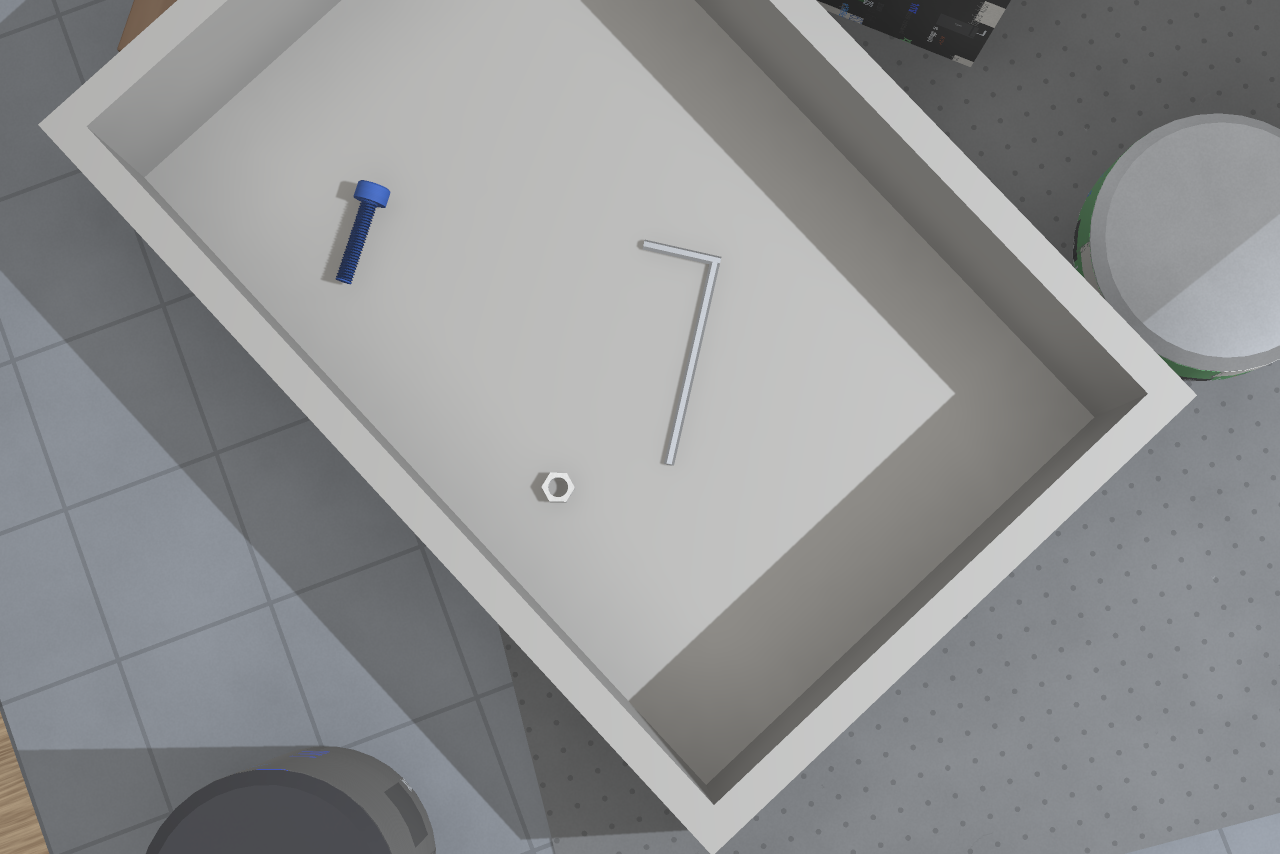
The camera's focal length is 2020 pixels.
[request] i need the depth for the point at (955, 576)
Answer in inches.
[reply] around 23.7 inches
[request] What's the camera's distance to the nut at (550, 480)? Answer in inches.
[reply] around 26.5 inches
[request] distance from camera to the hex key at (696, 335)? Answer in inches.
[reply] around 26.7 inches
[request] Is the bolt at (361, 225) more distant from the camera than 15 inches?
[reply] yep
